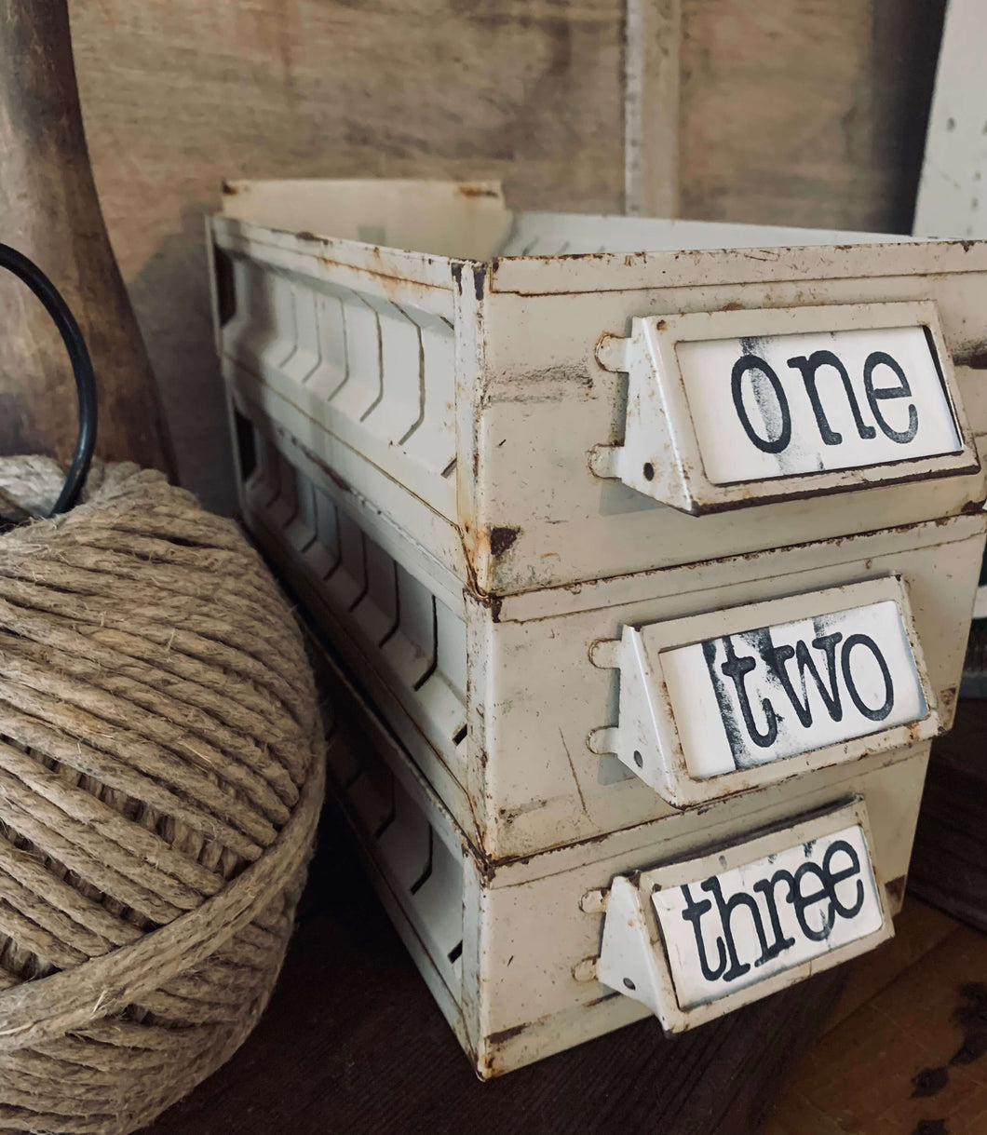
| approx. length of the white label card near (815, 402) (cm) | 7.3 |
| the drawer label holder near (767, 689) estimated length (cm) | 10.3 |
